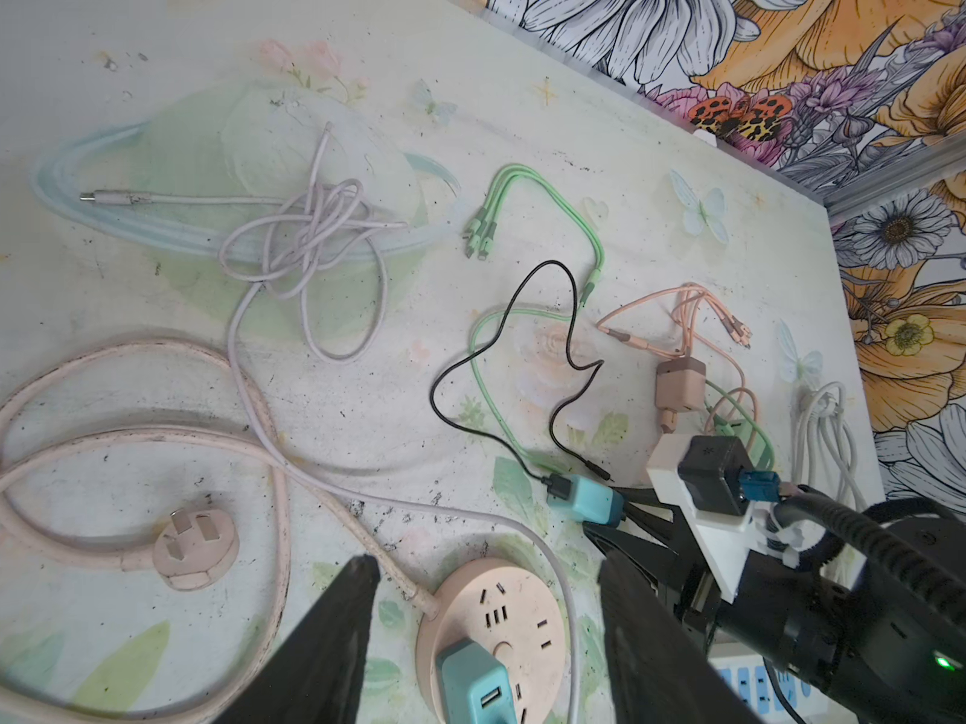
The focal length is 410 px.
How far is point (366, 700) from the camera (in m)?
0.25
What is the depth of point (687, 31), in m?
0.48
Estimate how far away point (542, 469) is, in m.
0.34
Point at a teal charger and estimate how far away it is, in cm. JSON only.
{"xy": [473, 674], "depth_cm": 22.0}
